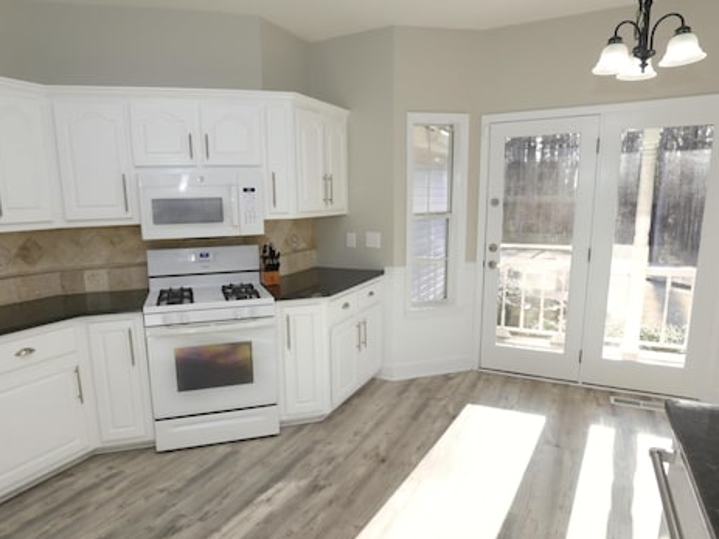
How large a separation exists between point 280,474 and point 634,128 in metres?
3.38

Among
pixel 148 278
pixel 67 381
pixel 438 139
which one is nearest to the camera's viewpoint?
pixel 67 381

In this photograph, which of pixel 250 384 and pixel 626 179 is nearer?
pixel 250 384

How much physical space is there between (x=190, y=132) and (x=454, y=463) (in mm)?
2626

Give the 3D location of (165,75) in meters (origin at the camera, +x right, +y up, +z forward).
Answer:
(-1.37, 1.37, 3.31)

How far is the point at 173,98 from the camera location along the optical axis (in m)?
2.98

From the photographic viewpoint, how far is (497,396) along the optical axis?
3.73 metres

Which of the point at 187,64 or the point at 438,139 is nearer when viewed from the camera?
the point at 187,64

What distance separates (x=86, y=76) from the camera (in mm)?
3133

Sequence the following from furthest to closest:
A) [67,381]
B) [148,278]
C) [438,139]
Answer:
1. [438,139]
2. [148,278]
3. [67,381]

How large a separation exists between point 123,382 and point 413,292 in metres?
2.35

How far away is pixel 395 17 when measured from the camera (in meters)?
3.58

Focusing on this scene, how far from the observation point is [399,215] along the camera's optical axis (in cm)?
393

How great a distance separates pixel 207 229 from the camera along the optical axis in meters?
3.09

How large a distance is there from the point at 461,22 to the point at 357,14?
82 centimetres

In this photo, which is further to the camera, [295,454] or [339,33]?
[339,33]

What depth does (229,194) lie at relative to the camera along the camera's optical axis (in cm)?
312

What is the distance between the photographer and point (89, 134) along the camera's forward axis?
285cm

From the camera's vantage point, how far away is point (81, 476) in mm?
2631

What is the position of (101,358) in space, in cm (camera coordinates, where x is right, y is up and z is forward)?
(-153, -53, 272)

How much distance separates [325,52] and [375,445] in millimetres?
3108

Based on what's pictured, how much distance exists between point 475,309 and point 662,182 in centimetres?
164

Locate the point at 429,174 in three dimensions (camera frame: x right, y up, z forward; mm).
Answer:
(572, 784, 4004)
